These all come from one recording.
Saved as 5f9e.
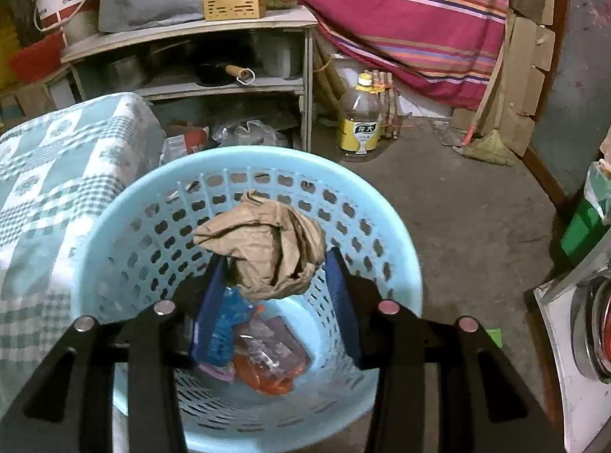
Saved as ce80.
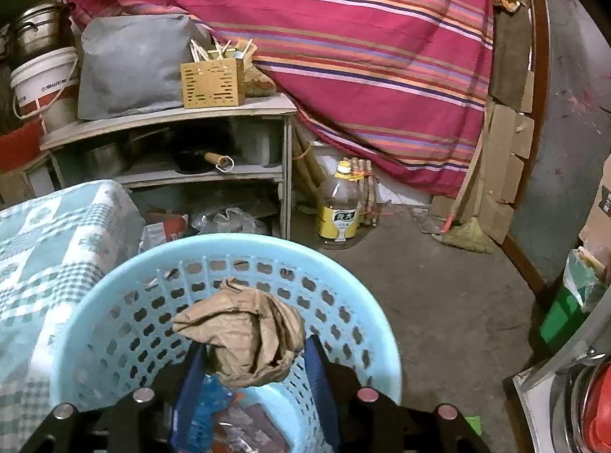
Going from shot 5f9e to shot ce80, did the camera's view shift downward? no
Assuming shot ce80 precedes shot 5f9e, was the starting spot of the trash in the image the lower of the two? yes
